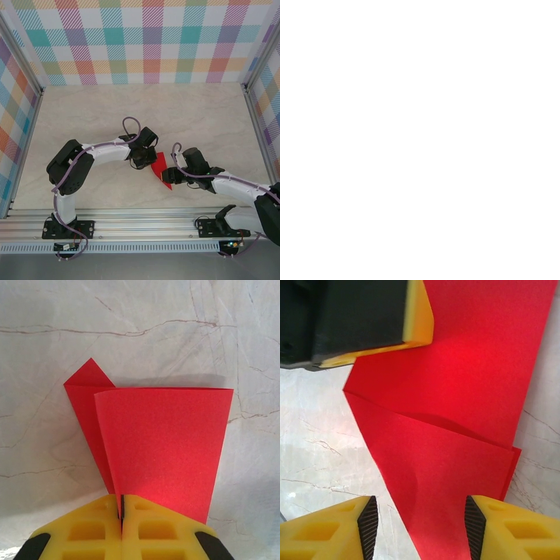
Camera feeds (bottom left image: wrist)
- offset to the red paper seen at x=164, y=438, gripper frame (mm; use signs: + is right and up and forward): (+20, +18, +25)
